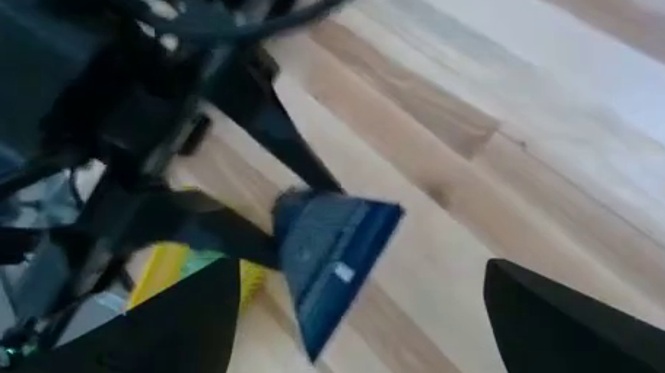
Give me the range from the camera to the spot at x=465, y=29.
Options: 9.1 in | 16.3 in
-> 16.3 in
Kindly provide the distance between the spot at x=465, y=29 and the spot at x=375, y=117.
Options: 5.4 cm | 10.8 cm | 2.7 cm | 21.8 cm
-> 10.8 cm
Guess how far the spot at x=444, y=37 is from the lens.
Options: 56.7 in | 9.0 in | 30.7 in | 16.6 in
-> 16.6 in
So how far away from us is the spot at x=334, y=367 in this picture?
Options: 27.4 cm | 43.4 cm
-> 43.4 cm
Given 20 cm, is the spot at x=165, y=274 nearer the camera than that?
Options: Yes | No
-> No
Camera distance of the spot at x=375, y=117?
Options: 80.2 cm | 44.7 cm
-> 44.7 cm
